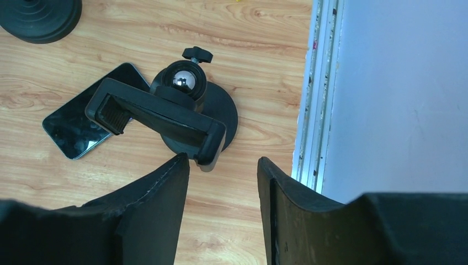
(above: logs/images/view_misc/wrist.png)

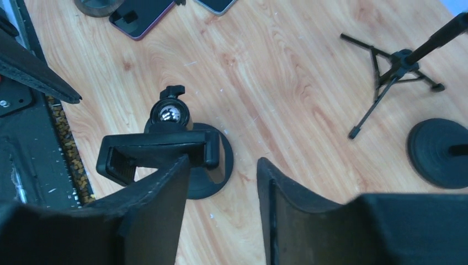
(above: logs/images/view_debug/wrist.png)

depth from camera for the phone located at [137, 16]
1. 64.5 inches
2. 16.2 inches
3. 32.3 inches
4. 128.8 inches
2.
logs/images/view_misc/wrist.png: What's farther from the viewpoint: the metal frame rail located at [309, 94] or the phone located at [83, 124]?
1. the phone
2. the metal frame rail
2.
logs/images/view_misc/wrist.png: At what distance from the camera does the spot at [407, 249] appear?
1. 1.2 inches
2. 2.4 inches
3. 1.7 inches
1.
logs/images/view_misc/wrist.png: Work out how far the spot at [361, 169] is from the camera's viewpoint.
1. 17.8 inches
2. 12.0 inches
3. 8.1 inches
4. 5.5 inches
2.
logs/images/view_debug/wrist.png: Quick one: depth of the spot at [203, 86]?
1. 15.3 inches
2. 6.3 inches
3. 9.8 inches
1.
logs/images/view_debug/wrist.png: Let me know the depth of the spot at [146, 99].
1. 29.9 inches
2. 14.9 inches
2.
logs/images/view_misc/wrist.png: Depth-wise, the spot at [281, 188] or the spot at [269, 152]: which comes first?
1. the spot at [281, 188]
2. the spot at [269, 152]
1.
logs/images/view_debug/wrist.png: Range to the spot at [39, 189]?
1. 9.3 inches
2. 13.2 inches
2.
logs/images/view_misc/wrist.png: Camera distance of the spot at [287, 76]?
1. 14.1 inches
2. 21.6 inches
1.
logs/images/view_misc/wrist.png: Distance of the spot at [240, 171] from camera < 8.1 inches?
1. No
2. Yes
1.
